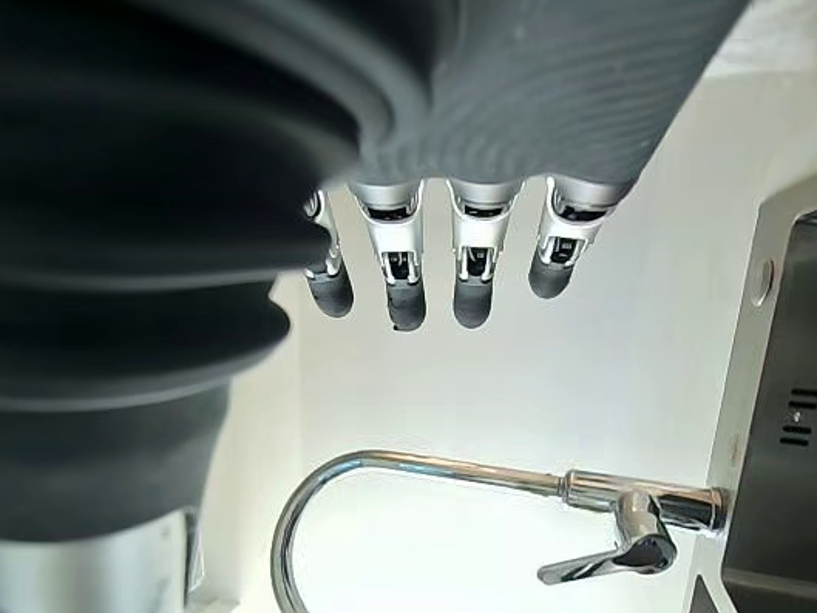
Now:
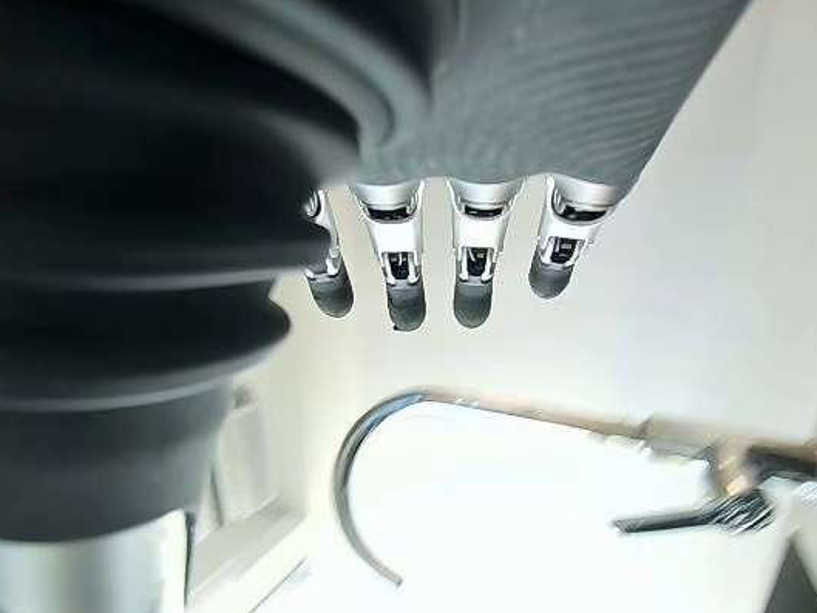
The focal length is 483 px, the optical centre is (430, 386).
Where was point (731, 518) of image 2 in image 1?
[636, 560]
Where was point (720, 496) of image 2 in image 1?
[626, 541]
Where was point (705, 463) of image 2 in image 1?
[613, 515]
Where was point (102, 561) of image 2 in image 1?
on the gripper
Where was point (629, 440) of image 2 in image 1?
[546, 491]
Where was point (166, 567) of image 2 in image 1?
on the gripper
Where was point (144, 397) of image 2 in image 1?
on the gripper
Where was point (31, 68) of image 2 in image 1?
on the gripper
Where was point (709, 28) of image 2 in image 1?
on the gripper
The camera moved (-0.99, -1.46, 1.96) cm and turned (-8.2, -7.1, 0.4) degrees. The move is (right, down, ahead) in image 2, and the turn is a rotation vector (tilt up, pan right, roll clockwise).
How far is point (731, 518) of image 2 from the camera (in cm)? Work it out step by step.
Same point in image 1: (636, 560)
Lens distortion: small
With the camera's turn undone = (636, 560) rotated by (8.2, 7.1, -0.4) degrees = (702, 492)
Disparity in x = 702 − 731 = -29 px
Pixels from centre = 702 − 430 = 272 px
Depth = (focal length × move right − pixels from centre × move ahead) / disparity = (483 × (-0.99) − 272 × 1.96) / (-29) = (-478.17 − 533.12) / (-29) = -1011.29 / (-29) = 34.9 cm
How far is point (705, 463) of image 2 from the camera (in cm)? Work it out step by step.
Same point in image 1: (613, 515)
Lens distortion: small
With the camera's turn undone = (613, 515) rotated by (8.2, 7.1, -0.4) degrees = (680, 447)
Disparity in x = 680 − 705 = -25 px
Pixels from centre = 680 − 430 = 250 px
Depth = (focal length × move right − pixels from centre × move ahead) / disparity = (483 × (-0.99) − 250 × 1.96) / (-25) = (-478.17 − 490) / (-25) = -968.17 / (-25) = 38.7 cm
